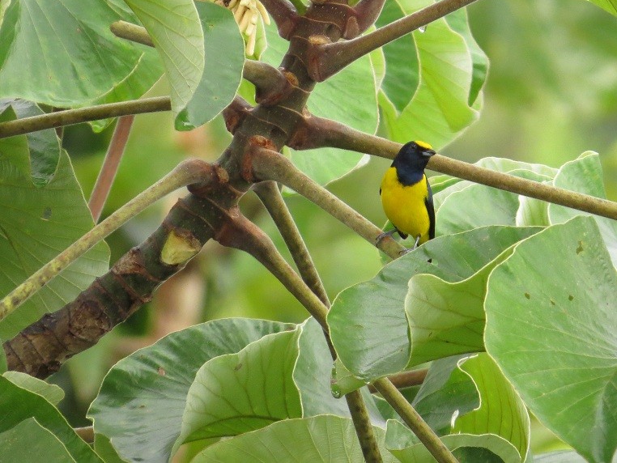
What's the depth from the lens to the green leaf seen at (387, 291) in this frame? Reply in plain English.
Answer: The depth is 1.063 m.
